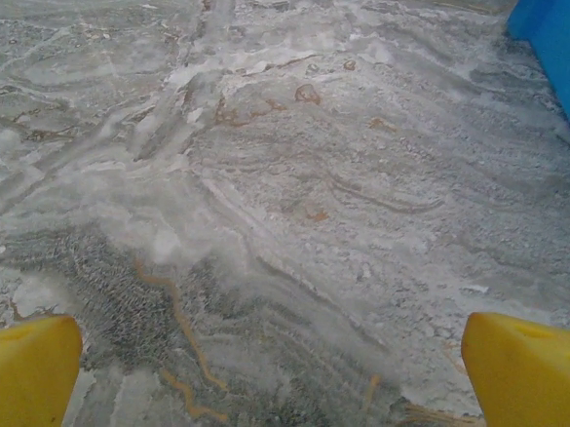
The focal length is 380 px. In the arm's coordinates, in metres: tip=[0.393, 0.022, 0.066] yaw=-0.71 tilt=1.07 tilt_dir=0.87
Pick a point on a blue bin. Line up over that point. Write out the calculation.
Blue bin: pixel (538, 21)
Where the gripper would land: (272, 376)
Error right in the image ≈ 0.149 m
Error up in the image ≈ 0.173 m
Image right, in the arm's axes = (cos(yaw), sin(yaw)) = (cos(-0.71), sin(-0.71)) = (0.758, -0.652)
Image up, in the arm's axes = (-sin(yaw), cos(yaw)) = (0.652, 0.758)
Move = error right × image right + error up × image up = 0.149 × (0.758, -0.652) + 0.173 × (0.652, 0.758) = (0.226, 0.034) m
Goal = tip + move = (0.393, 0.022) + (0.226, 0.034) = (0.619, 0.056) m
Length of the move = √(0.226² + 0.034²) = 0.229 m
Lined up already (within 0.02 m)? 0.229 ≥ 0.02, so no
